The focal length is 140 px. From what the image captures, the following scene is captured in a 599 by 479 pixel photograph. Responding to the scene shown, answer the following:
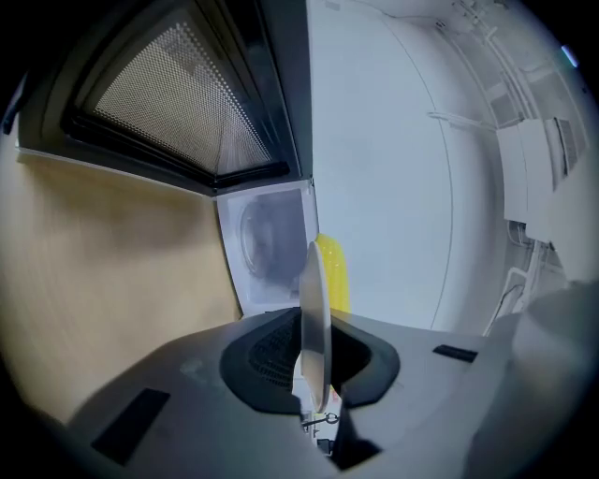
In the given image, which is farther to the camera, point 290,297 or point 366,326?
point 290,297

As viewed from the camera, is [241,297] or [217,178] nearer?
[217,178]

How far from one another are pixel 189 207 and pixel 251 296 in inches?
9.77

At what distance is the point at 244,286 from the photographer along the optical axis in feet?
1.07

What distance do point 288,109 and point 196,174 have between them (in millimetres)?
169

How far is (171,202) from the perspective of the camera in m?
0.17

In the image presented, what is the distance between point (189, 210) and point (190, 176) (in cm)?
7.4

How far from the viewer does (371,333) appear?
0.200 feet

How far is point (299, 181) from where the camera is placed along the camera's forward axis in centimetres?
26.6

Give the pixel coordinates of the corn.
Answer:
[334, 272]

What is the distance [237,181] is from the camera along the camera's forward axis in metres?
0.24

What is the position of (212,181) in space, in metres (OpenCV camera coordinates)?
(-0.158, -0.103, 0.218)

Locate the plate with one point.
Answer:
(314, 319)

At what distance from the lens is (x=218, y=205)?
0.29 meters

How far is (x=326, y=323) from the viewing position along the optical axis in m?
0.08

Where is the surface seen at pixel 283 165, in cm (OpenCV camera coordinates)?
(-2.9, -11.6, 20.8)

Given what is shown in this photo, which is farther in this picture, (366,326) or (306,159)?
(306,159)

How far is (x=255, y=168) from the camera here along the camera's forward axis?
21.7cm

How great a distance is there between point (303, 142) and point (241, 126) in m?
0.07
